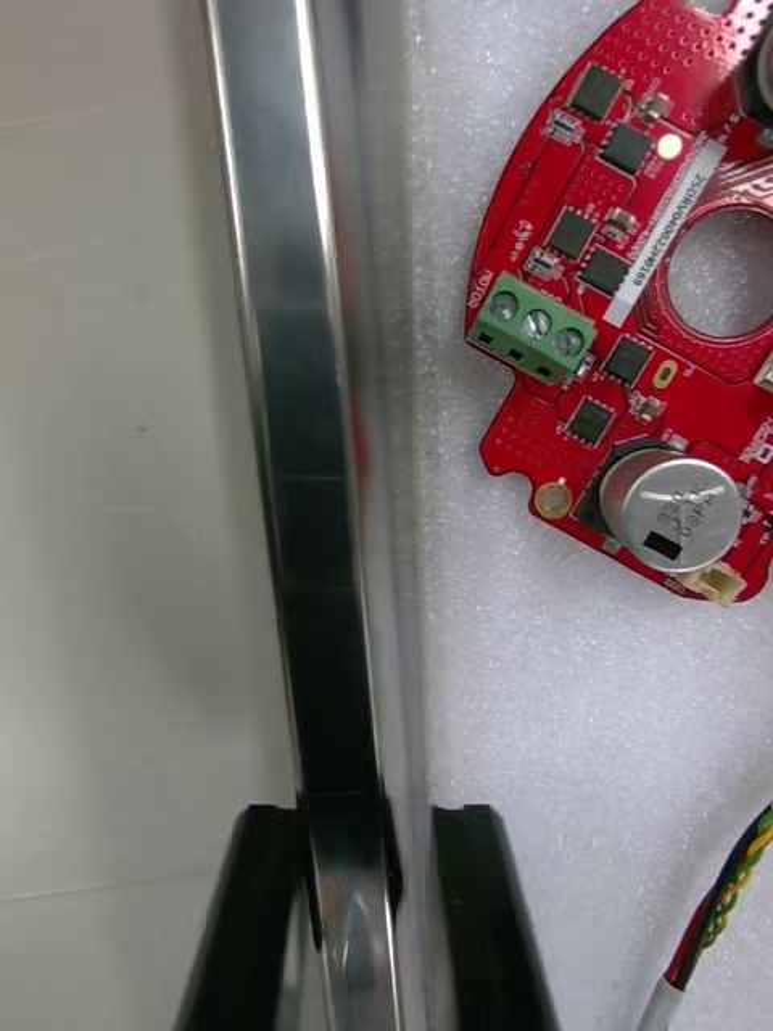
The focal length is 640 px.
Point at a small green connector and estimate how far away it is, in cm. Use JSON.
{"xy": [519, 324], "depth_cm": 8.5}
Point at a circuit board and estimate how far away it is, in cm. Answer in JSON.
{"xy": [570, 266], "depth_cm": 9.4}
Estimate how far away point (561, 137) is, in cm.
9.0
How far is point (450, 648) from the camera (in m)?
0.11
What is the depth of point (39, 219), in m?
0.10
